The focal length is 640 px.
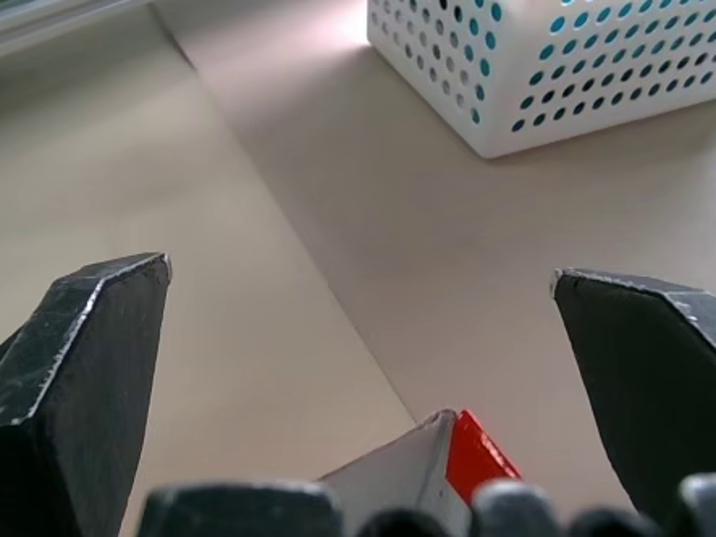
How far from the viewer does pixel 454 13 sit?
325mm

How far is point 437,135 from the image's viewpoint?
14.51 inches

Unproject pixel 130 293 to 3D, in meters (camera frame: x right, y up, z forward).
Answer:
(-0.029, -0.003, 0.081)

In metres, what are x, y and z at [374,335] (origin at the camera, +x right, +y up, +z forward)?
(0.006, -0.027, 0.264)

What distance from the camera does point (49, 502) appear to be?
0.059m

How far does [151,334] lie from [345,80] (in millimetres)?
334

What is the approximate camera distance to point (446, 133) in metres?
0.369

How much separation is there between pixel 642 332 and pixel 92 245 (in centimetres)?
24.8

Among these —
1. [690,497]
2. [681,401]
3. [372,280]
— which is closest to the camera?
[690,497]

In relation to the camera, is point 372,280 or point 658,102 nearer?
point 372,280

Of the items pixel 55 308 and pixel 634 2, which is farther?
pixel 634 2

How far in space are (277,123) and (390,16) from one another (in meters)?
0.099

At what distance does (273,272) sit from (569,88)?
0.613ft

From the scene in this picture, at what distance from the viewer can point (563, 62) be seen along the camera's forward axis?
1.040ft

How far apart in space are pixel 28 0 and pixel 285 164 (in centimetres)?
14.7

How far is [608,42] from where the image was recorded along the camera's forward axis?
1.064 ft

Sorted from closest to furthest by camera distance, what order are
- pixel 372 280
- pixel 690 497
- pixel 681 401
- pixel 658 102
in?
1. pixel 690 497
2. pixel 681 401
3. pixel 372 280
4. pixel 658 102

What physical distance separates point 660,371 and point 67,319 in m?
0.067

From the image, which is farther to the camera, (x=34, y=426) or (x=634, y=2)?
(x=634, y=2)

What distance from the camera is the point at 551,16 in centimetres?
28.6

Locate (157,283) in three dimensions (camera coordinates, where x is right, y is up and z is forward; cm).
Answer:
(-3.1, -0.2, 9.7)

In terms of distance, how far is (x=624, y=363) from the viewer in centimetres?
8.5

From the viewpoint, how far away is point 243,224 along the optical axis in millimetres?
299
